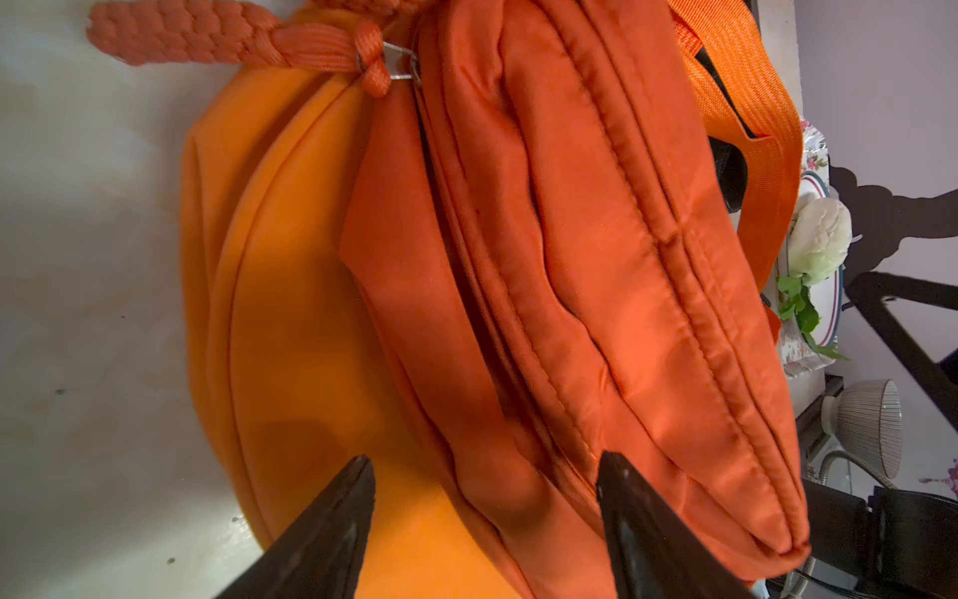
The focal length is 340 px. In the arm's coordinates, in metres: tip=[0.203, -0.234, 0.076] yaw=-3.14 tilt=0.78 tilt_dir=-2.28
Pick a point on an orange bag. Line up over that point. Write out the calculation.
Orange bag: at (540, 250)
Spot straight below the gripper: (483, 476)
Gap right in the picture: about 0.011 m
Gap up in the picture: about 0.060 m
Picture right, in the arm's axes = (cos(yaw), sin(yaw)) = (cos(-3.14), sin(-3.14)) = (-1.000, -0.002)
Picture up, in the arm's axes = (-sin(yaw), cos(yaw)) = (0.002, -1.000)
Move = gap right * picture right + gap up * picture up = 0.011 * (-1.000, -0.002) + 0.060 * (0.002, -1.000) = (-0.011, -0.060) m
New position = tip + move = (0.203, -0.234) + (-0.011, -0.060) = (0.192, -0.294) m
Distance to move = sqrt((-0.011)^2 + (-0.060)^2) = 0.061 m
Already lined up (within 0.02 m)? 0.061 >= 0.02, so no
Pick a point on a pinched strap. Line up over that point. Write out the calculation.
Pinched strap: at (231, 32)
Spot straight below the gripper: (483, 476)
Gap right in the picture: about -0.066 m
Gap up in the picture: about 0.114 m
Picture right, in the arm's axes = (cos(yaw), sin(yaw)) = (cos(-3.14), sin(-3.14)) = (-1.000, -0.002)
Picture up, in the arm's axes = (-sin(yaw), cos(yaw)) = (0.002, -1.000)
Move = gap right * picture right + gap up * picture up = -0.066 * (-1.000, -0.002) + 0.114 * (0.002, -1.000) = (0.066, -0.114) m
New position = tip + move = (0.203, -0.234) + (0.066, -0.114) = (0.269, -0.348) m
Distance to move = sqrt(0.066^2 + (-0.114)^2) = 0.132 m
Already lined up (within 0.02 m)? 0.132 >= 0.02, so no
